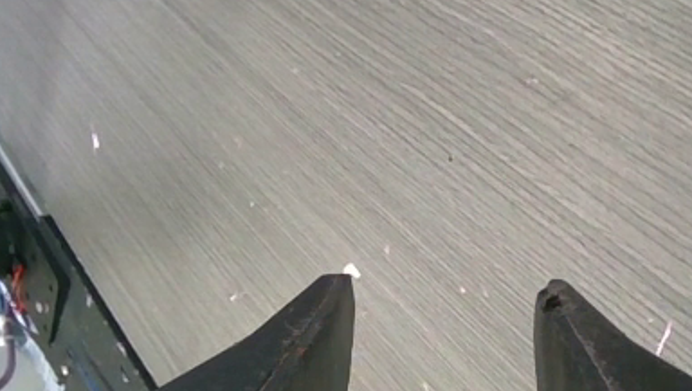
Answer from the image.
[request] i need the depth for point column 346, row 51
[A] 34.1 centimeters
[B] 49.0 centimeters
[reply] [A] 34.1 centimeters
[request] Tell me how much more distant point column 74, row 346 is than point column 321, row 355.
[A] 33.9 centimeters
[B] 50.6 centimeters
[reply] [B] 50.6 centimeters
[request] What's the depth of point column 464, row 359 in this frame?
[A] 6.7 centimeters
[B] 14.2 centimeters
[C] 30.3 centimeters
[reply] [C] 30.3 centimeters
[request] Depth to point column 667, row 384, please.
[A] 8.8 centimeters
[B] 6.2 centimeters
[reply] [A] 8.8 centimeters
